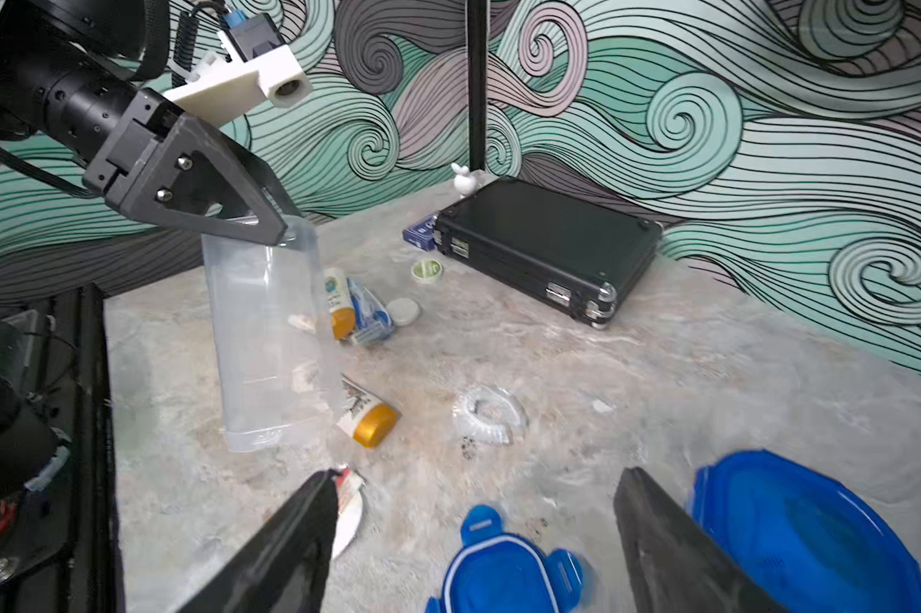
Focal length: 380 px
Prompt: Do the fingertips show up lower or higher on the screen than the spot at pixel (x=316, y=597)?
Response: In the frame, the fingertips appear higher than the spot at pixel (x=316, y=597).

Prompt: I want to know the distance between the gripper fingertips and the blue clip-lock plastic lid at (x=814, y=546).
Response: 197 mm.

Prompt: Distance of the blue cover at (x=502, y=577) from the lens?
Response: 289 mm from the camera.

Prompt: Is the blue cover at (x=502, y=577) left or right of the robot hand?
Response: Right for the blue cover at (x=502, y=577).

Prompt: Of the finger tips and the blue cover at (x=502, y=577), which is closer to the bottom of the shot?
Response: The blue cover at (x=502, y=577) is closer to the bottom edge than the finger tips.

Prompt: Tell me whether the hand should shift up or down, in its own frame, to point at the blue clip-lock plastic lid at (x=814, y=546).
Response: Move down.

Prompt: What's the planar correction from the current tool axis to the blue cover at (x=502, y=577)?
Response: The gripper should go 23 mm right and 235 mm down.

